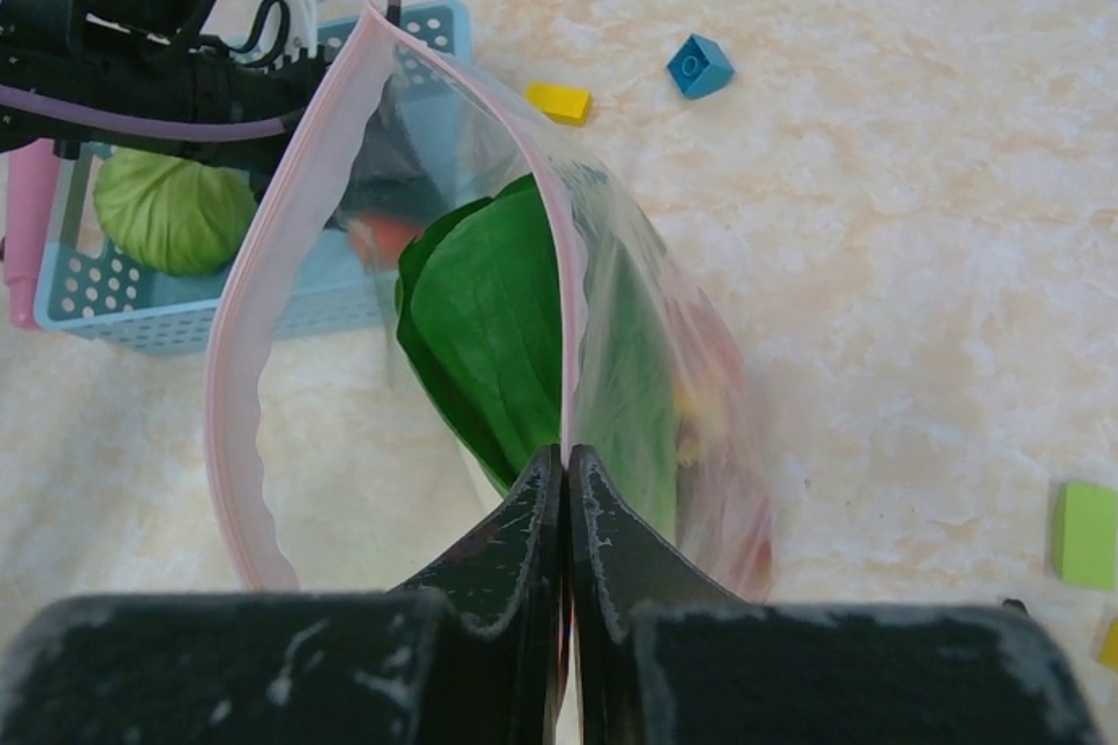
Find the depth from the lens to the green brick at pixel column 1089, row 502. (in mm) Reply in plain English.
The depth of the green brick at pixel column 1089, row 502 is 380 millimeters.
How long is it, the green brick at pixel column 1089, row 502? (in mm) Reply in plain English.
The estimated length of the green brick at pixel column 1089, row 502 is 54 millimeters.
